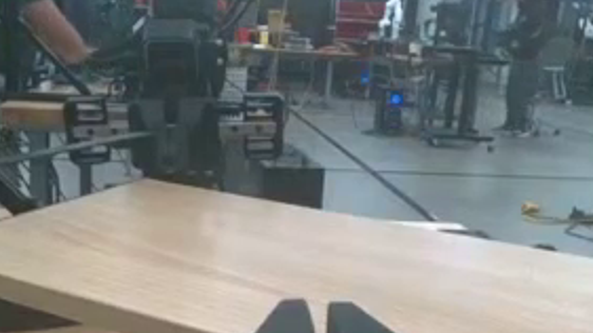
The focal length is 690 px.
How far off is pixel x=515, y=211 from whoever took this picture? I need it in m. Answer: 4.10 m
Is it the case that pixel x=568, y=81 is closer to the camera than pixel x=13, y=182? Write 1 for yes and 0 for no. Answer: 0
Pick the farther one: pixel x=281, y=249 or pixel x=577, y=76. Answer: pixel x=577, y=76
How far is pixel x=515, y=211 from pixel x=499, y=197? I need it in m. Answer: 0.21 m
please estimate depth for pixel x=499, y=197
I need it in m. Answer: 4.30 m
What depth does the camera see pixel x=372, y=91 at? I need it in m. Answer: 4.59 m
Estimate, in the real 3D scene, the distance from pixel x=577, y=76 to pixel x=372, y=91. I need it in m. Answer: 1.28 m
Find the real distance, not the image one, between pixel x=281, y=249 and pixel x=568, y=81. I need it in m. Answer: 4.57 m
